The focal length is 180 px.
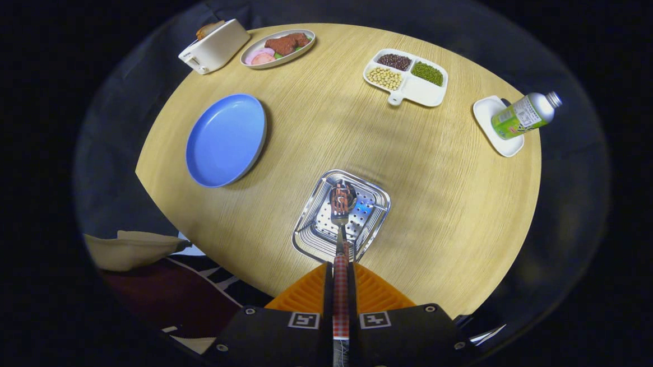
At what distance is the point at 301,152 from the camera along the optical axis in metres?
0.29

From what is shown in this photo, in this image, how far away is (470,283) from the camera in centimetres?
20.9

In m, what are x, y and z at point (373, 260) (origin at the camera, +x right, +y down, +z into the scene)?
(0.071, 0.136, 0.252)

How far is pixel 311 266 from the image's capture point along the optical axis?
26.8 cm

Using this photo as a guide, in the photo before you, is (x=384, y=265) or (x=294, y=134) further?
(x=294, y=134)

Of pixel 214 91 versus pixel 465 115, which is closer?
pixel 465 115

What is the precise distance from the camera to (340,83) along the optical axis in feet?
0.97

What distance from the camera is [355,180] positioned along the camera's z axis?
0.845 feet

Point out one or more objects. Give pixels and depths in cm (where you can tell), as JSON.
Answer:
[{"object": "blue plate", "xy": [226, 140], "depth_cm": 31.6}, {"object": "spoon", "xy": [340, 244], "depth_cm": 16.2}, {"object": "wire holder", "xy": [370, 222]}]

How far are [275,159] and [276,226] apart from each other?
126mm

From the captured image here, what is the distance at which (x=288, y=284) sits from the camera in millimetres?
269

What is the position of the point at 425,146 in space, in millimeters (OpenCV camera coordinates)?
(158, -70, 260)

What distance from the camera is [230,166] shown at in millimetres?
306

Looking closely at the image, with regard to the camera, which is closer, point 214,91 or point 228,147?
point 228,147

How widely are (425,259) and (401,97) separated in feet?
1.01

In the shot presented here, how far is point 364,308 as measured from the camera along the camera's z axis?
0.07 meters

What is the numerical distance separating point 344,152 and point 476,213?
25.6cm

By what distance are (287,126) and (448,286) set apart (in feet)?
1.43
